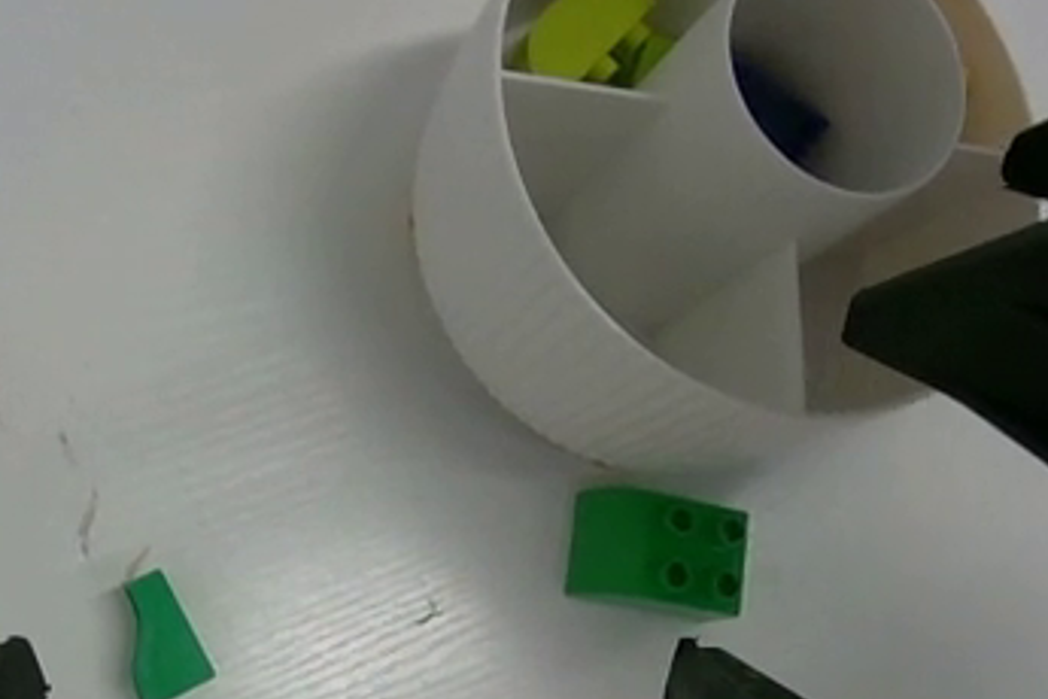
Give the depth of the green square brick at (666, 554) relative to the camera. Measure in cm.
Looks like 34.1 centimeters.
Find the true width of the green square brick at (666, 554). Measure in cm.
Around 3.3 centimeters, I'd say.
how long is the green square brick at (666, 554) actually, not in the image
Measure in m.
Looks like 0.050 meters.
